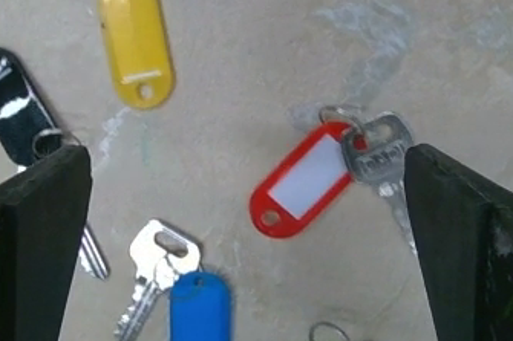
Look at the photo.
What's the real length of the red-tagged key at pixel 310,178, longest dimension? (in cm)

4.0 cm

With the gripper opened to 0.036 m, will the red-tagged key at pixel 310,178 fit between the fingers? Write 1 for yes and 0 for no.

1

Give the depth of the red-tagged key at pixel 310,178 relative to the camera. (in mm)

208 mm

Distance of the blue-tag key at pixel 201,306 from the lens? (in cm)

21.7 cm

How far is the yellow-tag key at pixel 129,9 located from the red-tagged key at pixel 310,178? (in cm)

8.7 cm

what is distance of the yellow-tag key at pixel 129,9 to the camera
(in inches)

8.4 in

